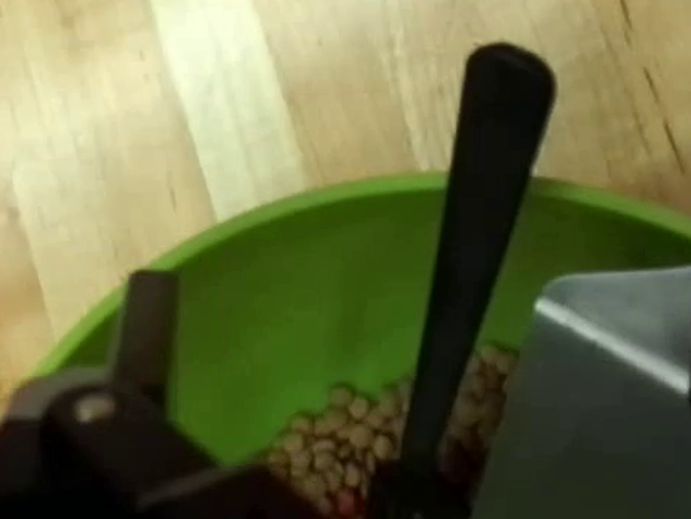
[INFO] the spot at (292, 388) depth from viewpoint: 25.4 cm
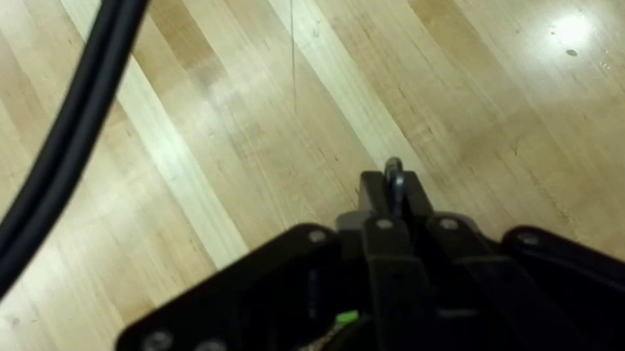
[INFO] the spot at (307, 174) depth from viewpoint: 33.2 cm
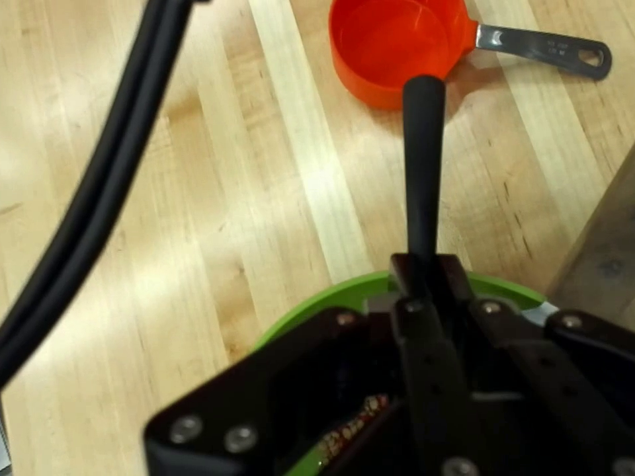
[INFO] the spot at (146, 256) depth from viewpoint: 33.2 cm
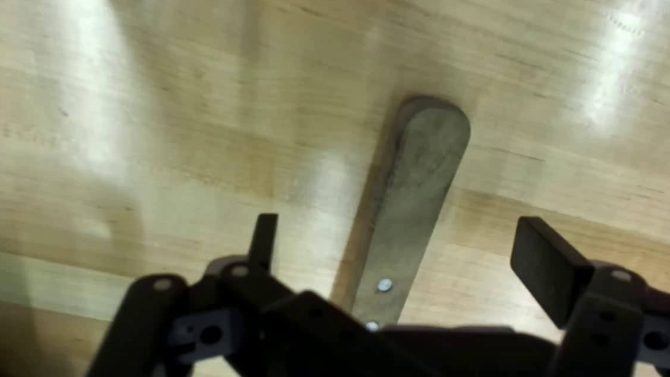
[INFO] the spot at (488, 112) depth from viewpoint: 17.3 cm
